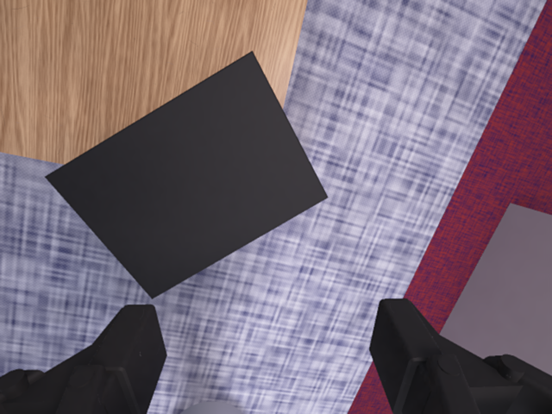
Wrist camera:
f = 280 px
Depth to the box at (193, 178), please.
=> 17.9 centimetres
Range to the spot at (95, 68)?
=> 21.7 centimetres
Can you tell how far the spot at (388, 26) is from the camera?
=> 23.5 centimetres
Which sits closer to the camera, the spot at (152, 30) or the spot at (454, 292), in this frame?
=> the spot at (152, 30)
